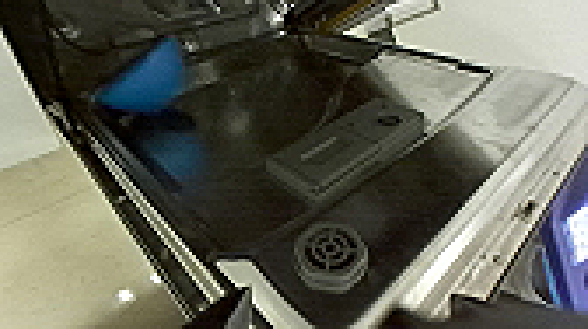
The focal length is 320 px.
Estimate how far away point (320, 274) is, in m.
0.20
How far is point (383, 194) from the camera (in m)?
0.27
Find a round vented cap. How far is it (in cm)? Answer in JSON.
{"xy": [330, 246], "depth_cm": 21.3}
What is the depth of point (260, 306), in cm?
20.2
